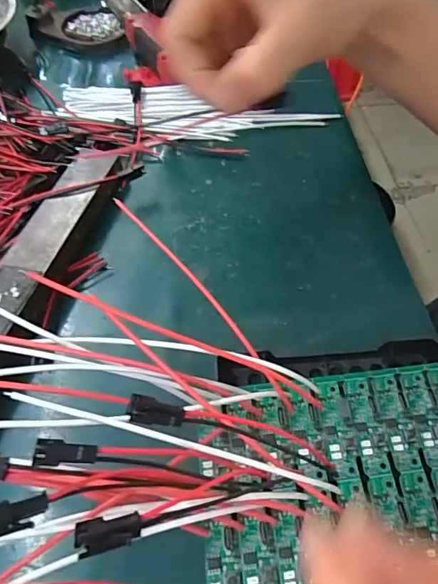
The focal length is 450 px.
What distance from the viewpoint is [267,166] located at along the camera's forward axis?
0.327 m

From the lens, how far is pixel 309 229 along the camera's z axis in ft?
0.975

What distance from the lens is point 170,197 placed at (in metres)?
0.316

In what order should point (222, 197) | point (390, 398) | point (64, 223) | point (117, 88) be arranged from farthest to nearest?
point (117, 88), point (222, 197), point (64, 223), point (390, 398)

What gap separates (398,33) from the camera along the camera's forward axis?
8.96 inches

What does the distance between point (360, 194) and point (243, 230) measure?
92mm

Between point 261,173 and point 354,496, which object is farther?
point 261,173

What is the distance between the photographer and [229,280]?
0.915 feet

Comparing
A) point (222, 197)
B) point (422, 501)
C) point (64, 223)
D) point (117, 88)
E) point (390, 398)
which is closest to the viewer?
point (422, 501)

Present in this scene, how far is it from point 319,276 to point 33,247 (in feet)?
0.559

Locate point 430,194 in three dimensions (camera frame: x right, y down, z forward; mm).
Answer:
(604, -285, 1229)

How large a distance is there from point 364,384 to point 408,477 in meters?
0.042

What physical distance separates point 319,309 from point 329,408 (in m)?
0.068

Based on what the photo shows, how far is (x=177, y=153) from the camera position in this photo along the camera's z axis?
1.095 ft

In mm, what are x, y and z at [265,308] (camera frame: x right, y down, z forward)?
(28, 8, 269)

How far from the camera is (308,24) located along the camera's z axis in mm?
177

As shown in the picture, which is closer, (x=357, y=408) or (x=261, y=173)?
(x=357, y=408)

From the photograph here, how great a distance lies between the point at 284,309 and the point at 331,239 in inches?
2.44

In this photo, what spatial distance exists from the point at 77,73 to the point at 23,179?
0.479ft

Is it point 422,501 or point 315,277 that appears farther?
point 315,277

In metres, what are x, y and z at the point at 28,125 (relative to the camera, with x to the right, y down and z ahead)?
(-0.141, -0.127, 0.338)

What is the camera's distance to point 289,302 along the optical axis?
27.1 centimetres

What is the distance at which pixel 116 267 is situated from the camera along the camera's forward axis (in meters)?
0.288
